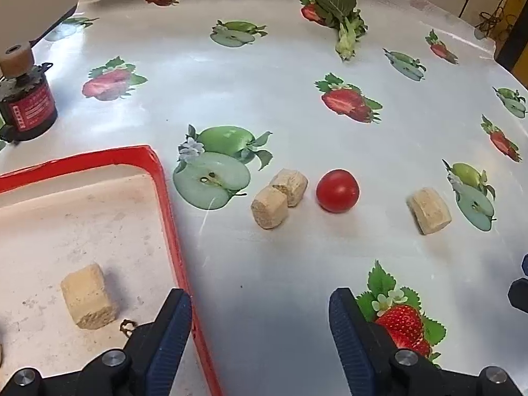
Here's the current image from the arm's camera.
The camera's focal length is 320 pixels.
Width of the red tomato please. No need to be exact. 34 mm.
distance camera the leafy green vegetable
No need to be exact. 430 mm.
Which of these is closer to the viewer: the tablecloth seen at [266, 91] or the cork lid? The cork lid.
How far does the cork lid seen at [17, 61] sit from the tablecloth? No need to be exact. 254 mm.
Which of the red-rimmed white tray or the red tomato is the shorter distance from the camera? The red-rimmed white tray.
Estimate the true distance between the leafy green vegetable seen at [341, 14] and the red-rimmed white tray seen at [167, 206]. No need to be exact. 433 mm.
